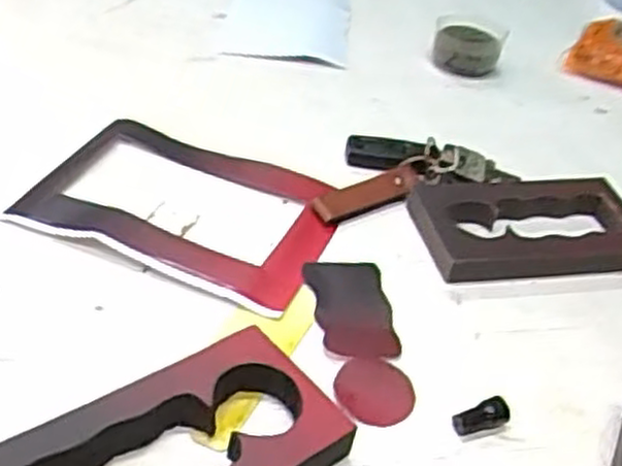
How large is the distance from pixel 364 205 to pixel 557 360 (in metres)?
0.16

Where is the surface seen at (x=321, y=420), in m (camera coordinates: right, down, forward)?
(0.005, 0.086, 0.366)

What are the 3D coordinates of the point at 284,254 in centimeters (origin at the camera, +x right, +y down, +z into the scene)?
(-1.7, 1.3, 49.4)

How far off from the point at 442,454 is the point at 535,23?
532 mm

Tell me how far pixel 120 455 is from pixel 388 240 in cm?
22.2

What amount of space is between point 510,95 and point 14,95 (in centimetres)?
41.3

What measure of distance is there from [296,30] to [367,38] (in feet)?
0.22

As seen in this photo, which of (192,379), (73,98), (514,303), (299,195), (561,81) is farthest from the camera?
(561,81)

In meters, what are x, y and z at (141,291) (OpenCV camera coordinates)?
(-0.098, 0.034, 0.460)

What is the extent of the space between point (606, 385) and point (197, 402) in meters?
0.22

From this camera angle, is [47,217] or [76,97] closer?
[47,217]

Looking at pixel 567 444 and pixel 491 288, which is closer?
pixel 567 444

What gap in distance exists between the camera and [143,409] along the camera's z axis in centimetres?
36.6

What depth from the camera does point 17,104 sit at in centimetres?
61.9

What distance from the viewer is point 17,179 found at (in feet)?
1.75

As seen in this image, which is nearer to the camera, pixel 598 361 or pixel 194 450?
pixel 194 450

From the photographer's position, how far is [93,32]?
0.72 metres

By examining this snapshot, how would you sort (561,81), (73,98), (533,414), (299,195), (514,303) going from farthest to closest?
(561,81)
(73,98)
(299,195)
(514,303)
(533,414)

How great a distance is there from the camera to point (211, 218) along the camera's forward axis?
52.0cm

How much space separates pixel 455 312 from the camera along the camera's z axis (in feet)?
1.56

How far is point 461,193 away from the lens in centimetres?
54.1

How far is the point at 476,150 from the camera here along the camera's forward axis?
0.59 meters

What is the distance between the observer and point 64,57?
69.1cm
